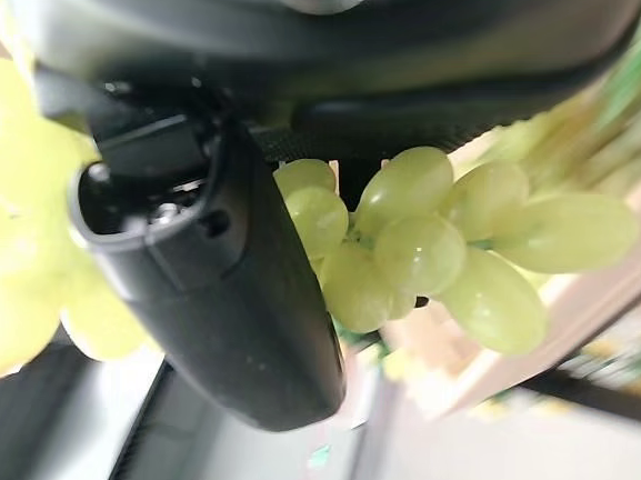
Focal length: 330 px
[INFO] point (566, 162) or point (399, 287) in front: Point (399, 287).
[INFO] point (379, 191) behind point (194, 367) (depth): 3 cm.
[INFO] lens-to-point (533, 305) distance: 9 cm.
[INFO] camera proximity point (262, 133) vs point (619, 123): Point (262, 133).
